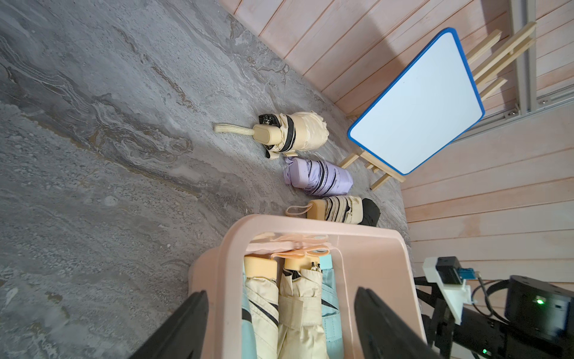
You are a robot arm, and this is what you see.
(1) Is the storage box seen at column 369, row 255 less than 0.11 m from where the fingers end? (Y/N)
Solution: N
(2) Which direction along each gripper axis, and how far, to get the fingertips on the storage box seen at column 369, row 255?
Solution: right: 0.136 m, down: 0.145 m, forward: 0.169 m
